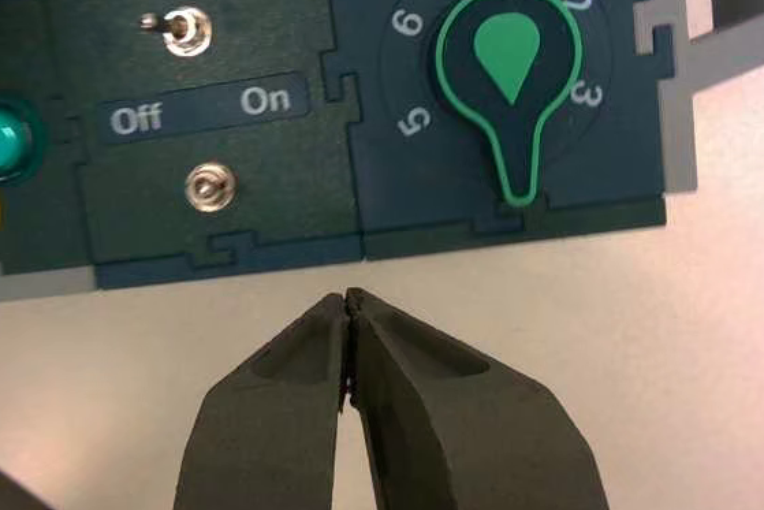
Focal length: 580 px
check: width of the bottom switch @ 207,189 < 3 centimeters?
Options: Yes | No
Yes

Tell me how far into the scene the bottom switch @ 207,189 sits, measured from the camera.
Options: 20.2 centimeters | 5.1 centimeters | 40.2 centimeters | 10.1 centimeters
20.2 centimeters

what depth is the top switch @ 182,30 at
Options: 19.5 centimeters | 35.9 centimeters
19.5 centimeters

